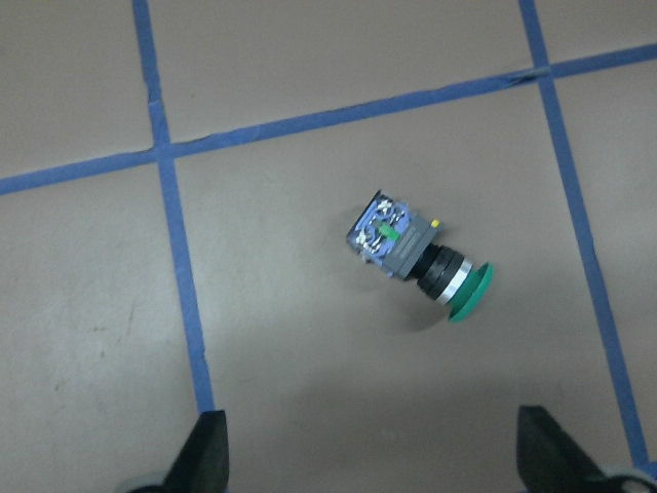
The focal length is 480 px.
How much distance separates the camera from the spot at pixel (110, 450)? approximately 10.7 inches
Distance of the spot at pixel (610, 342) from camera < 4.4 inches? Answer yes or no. no
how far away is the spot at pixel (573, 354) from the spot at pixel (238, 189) approximately 8.7 inches
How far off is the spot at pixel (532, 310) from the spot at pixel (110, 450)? approximately 10.2 inches
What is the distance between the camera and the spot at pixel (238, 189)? approximately 11.3 inches
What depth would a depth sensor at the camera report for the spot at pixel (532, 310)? approximately 11.1 inches
